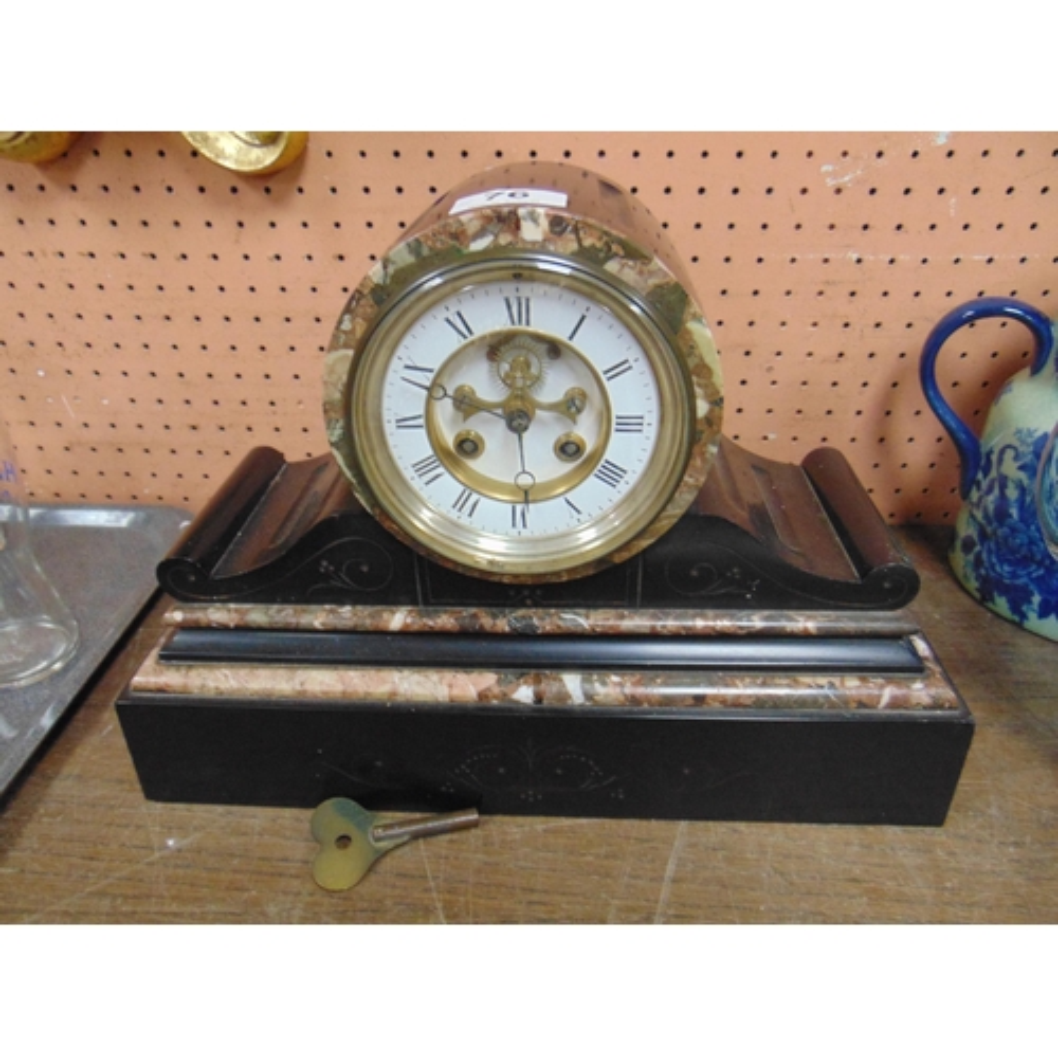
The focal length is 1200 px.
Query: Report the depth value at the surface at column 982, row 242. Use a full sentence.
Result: The surface at column 982, row 242 has a depth from the camera of 25.1 in.
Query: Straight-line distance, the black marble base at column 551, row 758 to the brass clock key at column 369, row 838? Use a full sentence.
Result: The brass clock key at column 369, row 838 lies at a distance from the black marble base at column 551, row 758 of about 3.6 in.
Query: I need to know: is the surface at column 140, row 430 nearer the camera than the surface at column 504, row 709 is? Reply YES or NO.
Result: NO
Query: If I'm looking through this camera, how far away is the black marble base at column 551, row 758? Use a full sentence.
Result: From the lens, the black marble base at column 551, row 758 is about 21.9 in away.
